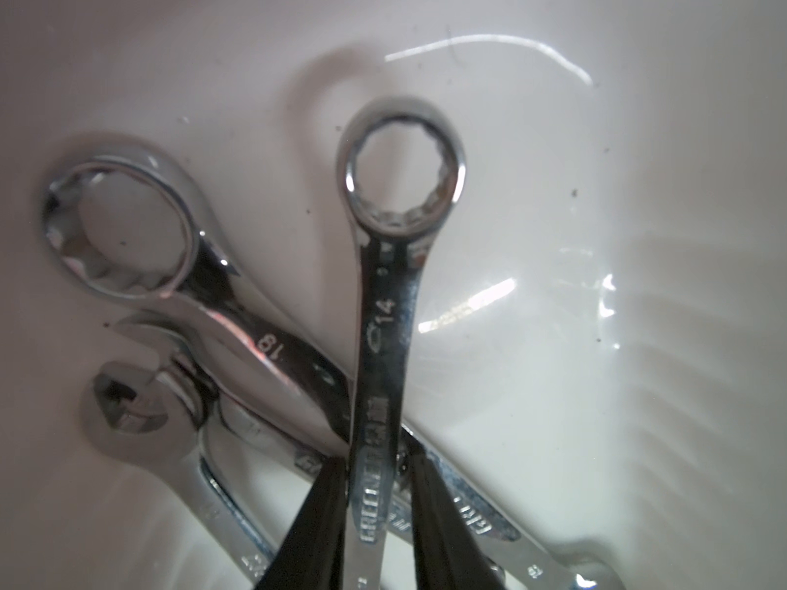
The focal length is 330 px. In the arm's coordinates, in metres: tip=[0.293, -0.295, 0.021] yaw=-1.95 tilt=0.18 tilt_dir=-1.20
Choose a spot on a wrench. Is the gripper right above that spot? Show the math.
Wrench: at (137, 425)
Spot straight below the gripper: (376, 476)
Gap right in the picture ≈ -0.062 m
Gap up in the picture ≈ 0.021 m
Picture right, in the arm's axes = (cos(yaw), sin(yaw)) = (cos(-1.95), sin(-1.95)) = (-0.370, -0.929)
Picture up, in the arm's axes = (-sin(yaw), cos(yaw)) = (0.929, -0.370)
Move = gap right × picture right + gap up × picture up = -0.062 × (-0.370, -0.929) + 0.021 × (0.929, -0.370) = (0.042, 0.050) m
New position = tip + move = (0.293, -0.295) + (0.042, 0.050) = (0.335, -0.245) m
Distance to move = √(0.042² + 0.050²) = 0.065 m
Lined up (within 0.02 m)? 0.065 ≥ 0.02, so no
